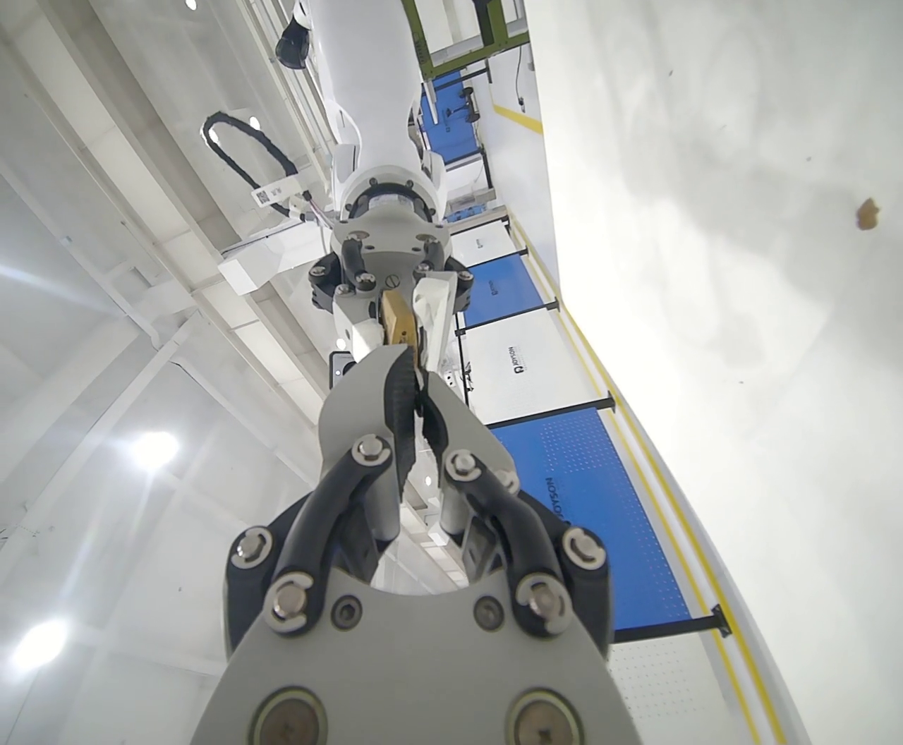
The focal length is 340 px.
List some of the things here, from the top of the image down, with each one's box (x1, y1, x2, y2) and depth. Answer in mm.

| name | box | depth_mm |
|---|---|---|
| green metal frame | [401, 0, 529, 81] | 1275 |
| blue partition panel | [421, 71, 478, 164] | 5376 |
| white partition panel | [451, 221, 516, 266] | 4971 |
| blue partition panel | [464, 255, 543, 325] | 4120 |
| white partition panel | [466, 308, 598, 423] | 3106 |
| blue partition panel | [494, 409, 691, 629] | 2303 |
| white partition panel | [609, 634, 752, 745] | 1385 |

